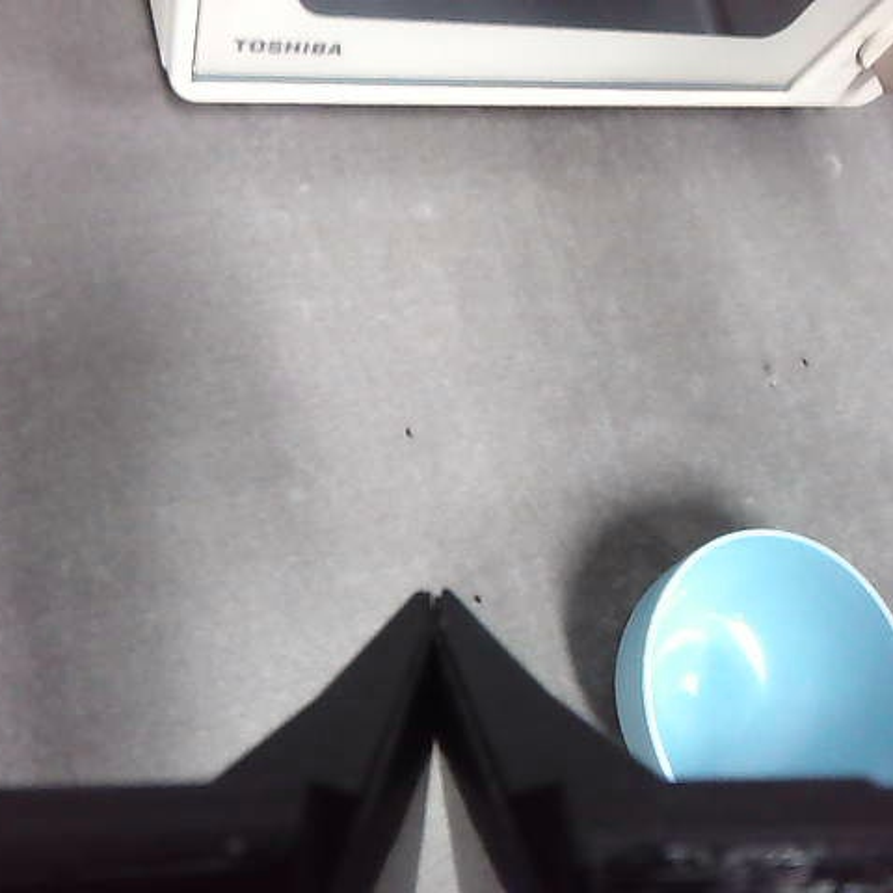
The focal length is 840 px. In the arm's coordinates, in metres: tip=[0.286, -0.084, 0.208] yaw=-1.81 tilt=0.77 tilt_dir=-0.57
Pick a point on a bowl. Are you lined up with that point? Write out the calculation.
Bowl: pixel (771, 659)
Where the gripper would land if lowered vertically: (272, 720)
Gap right in the image ~ 0.211 m
Gap up in the image ~ 0.027 m
Image right, in the arm's axes = (cos(yaw), sin(yaw)) = (cos(-1.81), sin(-1.81)) = (-0.237, -0.972)
Image up, in the arm's axes = (-sin(yaw), cos(yaw)) = (0.972, -0.237)
Move = gap right * image right + gap up * image up = 0.211 * (-0.237, -0.972) + 0.027 * (0.972, -0.237) = (-0.024, -0.211) m
Goal = tip + move = (0.286, -0.084) + (-0.024, -0.211) = (0.262, -0.295) m
Length of the move = sqrt((-0.024)**2 + (-0.211)**2) = 0.212 m
Lined up (within 0.02 m)? 0.212 >= 0.02, so no
